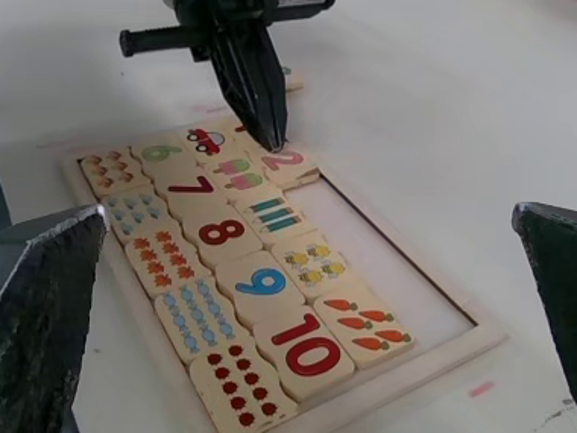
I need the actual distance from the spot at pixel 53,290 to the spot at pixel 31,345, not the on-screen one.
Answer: 0.9 centimetres
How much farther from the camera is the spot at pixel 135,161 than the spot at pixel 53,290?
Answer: 23.5 centimetres
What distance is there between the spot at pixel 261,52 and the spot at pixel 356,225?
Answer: 10.9 centimetres
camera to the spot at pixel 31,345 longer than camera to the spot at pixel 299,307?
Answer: no
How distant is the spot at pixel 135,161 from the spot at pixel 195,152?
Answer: 3.2 centimetres
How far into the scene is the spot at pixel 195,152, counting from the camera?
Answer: 32.1 centimetres
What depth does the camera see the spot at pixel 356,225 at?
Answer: 28.6 centimetres
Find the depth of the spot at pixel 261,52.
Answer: 31.7 centimetres
